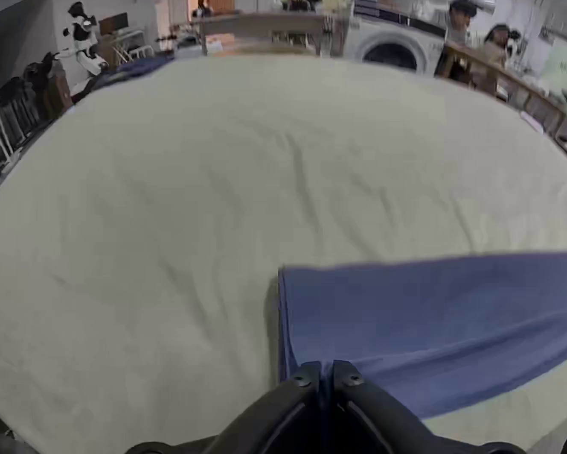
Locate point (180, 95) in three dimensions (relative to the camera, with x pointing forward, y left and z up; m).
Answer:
(0.457, 0.229, 0.286)

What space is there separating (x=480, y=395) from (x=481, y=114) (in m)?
0.771

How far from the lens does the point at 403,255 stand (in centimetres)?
19.6

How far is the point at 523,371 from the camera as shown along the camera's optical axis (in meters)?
0.107

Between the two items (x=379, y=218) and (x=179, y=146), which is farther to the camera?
(x=179, y=146)

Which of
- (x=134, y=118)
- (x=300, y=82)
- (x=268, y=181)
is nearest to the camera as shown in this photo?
(x=268, y=181)

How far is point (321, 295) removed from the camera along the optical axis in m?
0.167

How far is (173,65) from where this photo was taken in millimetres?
703

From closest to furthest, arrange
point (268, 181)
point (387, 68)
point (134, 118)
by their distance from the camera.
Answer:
point (268, 181) < point (134, 118) < point (387, 68)

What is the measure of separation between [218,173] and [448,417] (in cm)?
31.6

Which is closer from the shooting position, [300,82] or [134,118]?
[134,118]

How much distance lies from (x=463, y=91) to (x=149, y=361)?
1.182 m

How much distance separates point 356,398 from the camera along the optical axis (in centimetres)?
6.9

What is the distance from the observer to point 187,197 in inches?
9.51

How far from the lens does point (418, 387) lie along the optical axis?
0.395ft

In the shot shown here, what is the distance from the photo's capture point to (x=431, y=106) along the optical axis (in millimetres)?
477

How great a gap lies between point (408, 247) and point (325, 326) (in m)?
0.114

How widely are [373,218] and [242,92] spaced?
383mm

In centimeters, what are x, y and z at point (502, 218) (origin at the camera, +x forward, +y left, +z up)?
(23.2, -28.5, 2.1)

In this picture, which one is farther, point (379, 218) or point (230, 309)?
point (379, 218)

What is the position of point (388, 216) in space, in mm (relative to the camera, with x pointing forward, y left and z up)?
(227, -104, 12)

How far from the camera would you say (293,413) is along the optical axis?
6.9cm

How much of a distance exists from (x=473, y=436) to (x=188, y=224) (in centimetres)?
31.2
